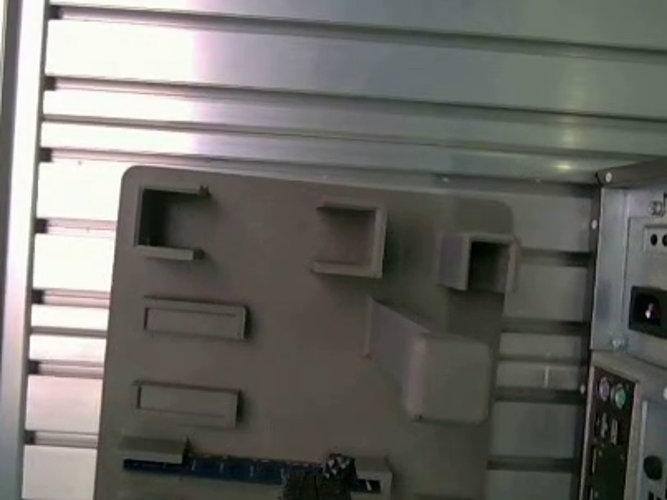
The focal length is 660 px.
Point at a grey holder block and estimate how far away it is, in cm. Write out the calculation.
Location: (439, 370)
Edges: (407, 411), (439, 331)
Span in pixels = √((439 - 407)² + (411 - 331)²) = 86 px
True span ≈ 3.0 cm
Distance from the camera = focal length · true span / span in pixels = 660 · 3.0 / 86 = 23.0 cm
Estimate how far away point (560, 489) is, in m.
0.38
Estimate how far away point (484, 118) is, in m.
0.37
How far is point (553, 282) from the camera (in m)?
0.37
